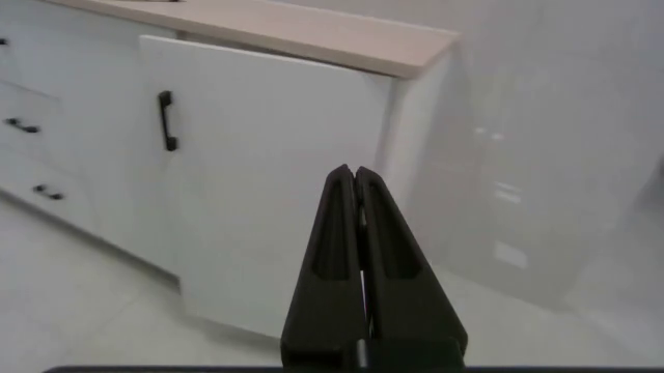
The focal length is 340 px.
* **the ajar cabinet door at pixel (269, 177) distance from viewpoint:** 598 mm
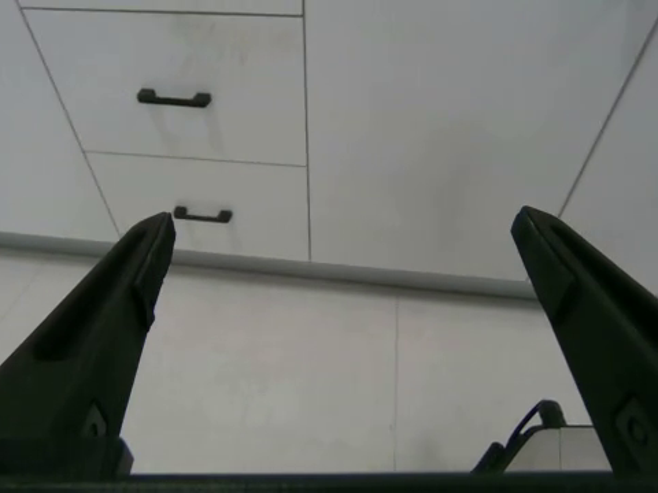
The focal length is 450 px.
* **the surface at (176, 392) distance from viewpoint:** 753 mm
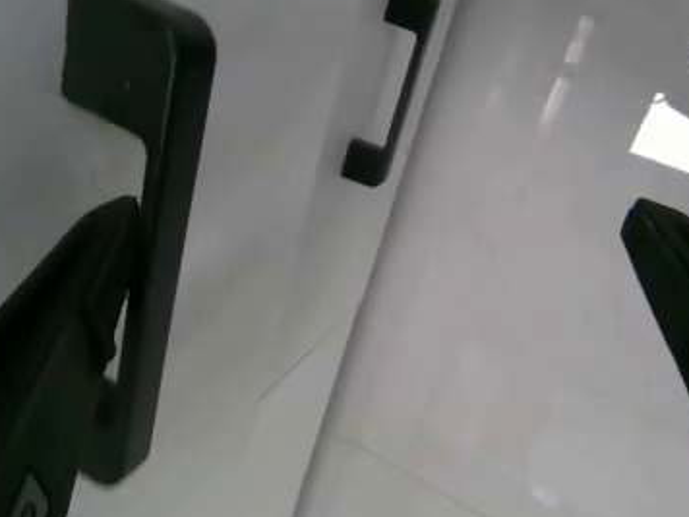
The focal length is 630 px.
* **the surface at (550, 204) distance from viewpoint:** 505 mm
